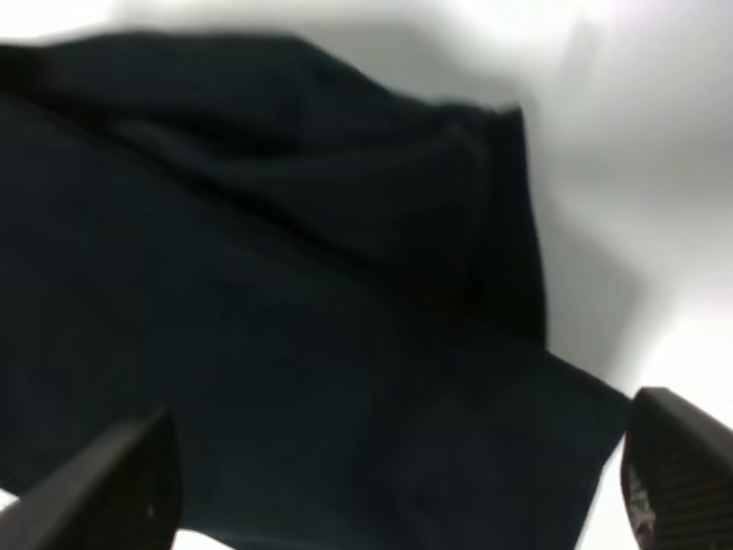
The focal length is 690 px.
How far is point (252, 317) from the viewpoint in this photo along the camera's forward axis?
251mm

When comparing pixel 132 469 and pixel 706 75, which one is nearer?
pixel 132 469

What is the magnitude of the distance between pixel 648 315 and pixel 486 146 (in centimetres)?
8.4

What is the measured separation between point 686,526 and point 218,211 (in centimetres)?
19.2

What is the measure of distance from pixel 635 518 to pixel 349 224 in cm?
15.4

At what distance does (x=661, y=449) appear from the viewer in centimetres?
10.8

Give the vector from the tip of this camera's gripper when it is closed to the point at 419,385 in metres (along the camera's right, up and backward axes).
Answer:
(0.013, -0.007, -0.121)

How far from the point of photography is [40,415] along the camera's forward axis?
10.26 inches

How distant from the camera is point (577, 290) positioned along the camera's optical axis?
255 millimetres

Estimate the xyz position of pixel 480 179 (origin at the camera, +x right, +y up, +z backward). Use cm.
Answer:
(3.8, 3.6, -24.7)

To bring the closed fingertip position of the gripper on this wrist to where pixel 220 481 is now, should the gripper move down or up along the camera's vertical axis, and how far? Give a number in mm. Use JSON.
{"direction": "down", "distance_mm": 42}

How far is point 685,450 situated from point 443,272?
0.149m

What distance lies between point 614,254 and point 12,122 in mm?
230

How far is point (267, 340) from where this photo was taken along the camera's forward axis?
0.821 ft

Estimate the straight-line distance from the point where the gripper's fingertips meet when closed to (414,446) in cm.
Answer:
12.5

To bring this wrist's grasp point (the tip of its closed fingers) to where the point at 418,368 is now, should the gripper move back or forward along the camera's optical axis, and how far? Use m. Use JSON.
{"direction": "forward", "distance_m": 0.121}

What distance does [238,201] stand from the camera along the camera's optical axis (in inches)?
10.07

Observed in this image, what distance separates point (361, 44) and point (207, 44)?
0.060m

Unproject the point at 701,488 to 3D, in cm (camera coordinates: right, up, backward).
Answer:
(4.6, -2.9, -9.7)

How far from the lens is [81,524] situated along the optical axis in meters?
0.088

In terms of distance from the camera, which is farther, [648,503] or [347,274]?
[347,274]

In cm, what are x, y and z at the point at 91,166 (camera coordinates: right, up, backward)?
(-10.5, 4.2, -26.1)

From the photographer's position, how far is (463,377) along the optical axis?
24.5 centimetres

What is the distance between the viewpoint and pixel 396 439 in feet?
0.805

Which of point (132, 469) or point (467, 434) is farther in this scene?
point (467, 434)
